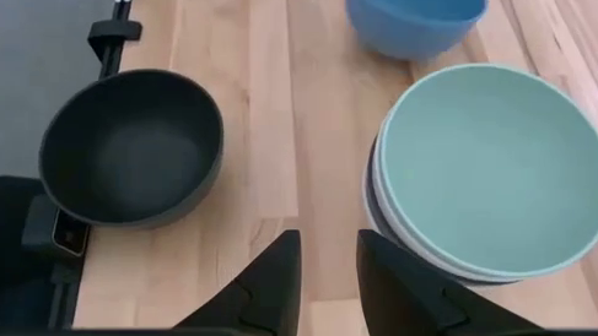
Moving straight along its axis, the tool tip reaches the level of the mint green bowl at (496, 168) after one hundred eighty-nine millimetres.
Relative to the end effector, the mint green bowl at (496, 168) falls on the right.
